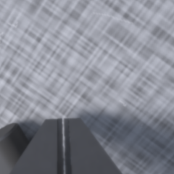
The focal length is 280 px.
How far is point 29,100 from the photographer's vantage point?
14.8cm

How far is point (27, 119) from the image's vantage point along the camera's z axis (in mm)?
152

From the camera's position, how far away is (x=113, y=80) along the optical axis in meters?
0.141

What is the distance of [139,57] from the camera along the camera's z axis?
136mm

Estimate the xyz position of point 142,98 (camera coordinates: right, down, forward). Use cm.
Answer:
(2.8, 0.6, 14.2)

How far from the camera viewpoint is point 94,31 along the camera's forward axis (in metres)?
0.134

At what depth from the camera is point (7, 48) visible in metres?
0.141

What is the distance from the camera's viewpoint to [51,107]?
5.85 inches

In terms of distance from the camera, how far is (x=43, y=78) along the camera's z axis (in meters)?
0.144

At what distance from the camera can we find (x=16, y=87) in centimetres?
14.7
